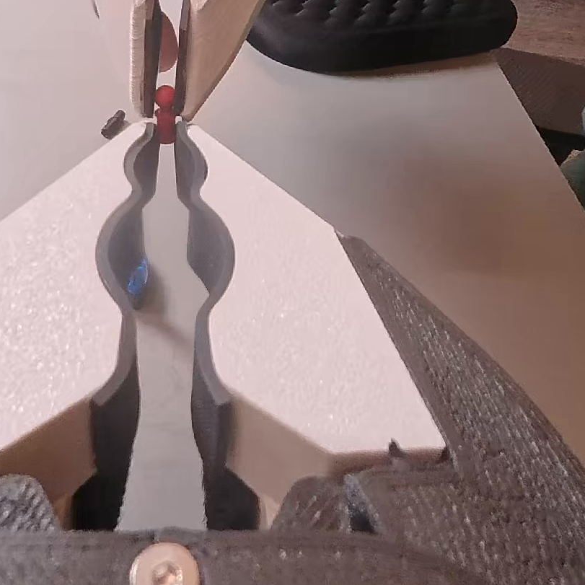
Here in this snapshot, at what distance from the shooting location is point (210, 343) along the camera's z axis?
0.08m

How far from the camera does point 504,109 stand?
33.2 cm

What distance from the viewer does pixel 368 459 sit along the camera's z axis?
0.236 feet

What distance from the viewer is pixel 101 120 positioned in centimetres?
25.3

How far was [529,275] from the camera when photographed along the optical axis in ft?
0.87

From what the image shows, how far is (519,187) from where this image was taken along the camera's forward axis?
0.30 meters

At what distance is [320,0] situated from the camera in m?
0.32

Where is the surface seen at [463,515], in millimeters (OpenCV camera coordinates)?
(16, 21, 69)

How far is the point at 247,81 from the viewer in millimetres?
295

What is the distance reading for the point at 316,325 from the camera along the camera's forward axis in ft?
0.28
